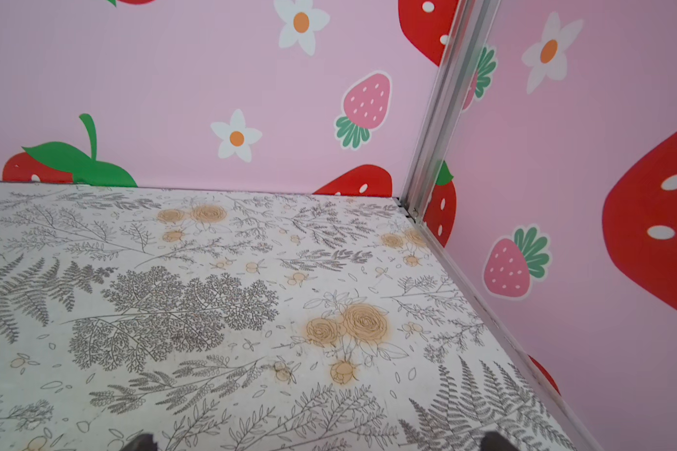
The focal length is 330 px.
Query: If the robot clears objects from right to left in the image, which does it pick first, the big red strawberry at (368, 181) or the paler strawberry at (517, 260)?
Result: the paler strawberry
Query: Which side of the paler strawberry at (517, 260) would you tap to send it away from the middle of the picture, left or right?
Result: left
